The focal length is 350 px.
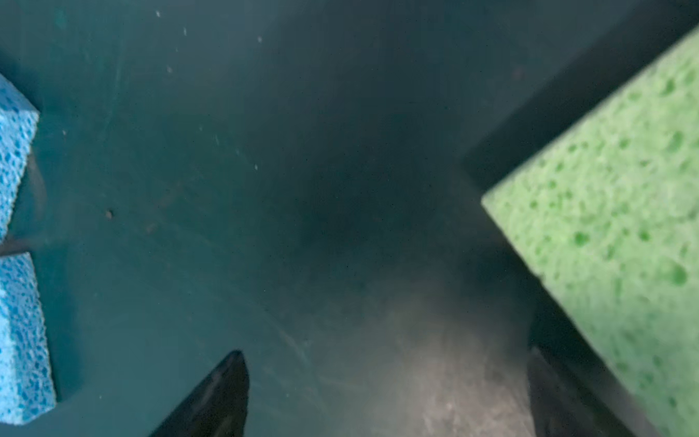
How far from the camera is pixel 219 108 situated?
133 mm

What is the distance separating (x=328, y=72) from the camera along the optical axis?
11.3cm

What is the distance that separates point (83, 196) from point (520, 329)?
0.625 ft

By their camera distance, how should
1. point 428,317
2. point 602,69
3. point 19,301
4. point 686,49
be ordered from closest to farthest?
point 686,49 < point 602,69 < point 428,317 < point 19,301

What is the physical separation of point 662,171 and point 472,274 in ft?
0.178

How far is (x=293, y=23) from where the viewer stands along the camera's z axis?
0.115 m

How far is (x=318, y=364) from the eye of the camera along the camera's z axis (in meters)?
0.135

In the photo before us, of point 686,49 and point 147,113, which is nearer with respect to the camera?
point 686,49

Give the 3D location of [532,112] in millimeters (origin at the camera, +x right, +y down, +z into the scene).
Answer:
(51, -28, 90)

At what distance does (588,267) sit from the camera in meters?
0.074

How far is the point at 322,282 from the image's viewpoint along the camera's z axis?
0.420 ft

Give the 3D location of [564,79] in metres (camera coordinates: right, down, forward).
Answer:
(0.058, -0.035, 0.085)

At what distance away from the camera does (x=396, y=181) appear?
0.110 meters

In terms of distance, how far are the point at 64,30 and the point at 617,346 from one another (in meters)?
0.231

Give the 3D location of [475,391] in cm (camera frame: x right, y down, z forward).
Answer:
(4.0, 4.9, 11.3)

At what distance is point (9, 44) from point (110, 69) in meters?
0.071

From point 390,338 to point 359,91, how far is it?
0.253ft

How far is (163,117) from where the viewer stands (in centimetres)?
14.5

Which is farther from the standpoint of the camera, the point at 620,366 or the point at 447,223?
the point at 447,223

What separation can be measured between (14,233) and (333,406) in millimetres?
188

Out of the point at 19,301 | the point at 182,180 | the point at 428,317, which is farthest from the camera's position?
the point at 19,301

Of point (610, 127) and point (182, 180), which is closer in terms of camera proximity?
point (610, 127)

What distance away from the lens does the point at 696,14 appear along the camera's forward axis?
0.233 feet
